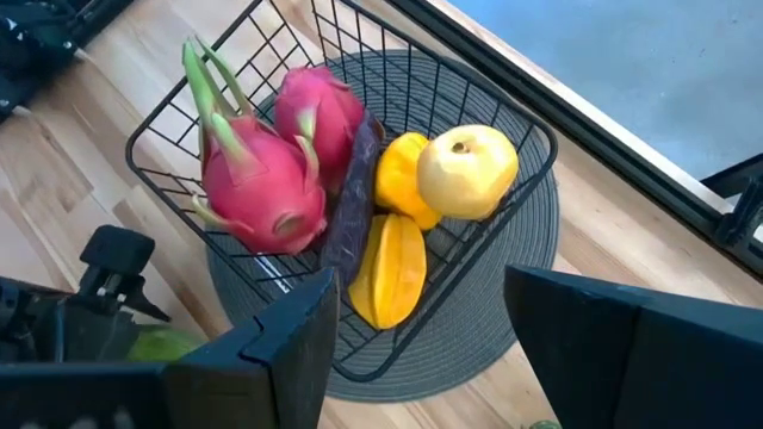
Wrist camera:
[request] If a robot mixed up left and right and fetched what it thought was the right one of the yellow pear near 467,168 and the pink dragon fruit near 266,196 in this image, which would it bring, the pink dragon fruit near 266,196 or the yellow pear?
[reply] The pink dragon fruit
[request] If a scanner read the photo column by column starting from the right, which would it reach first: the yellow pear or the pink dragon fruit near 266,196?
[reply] The yellow pear
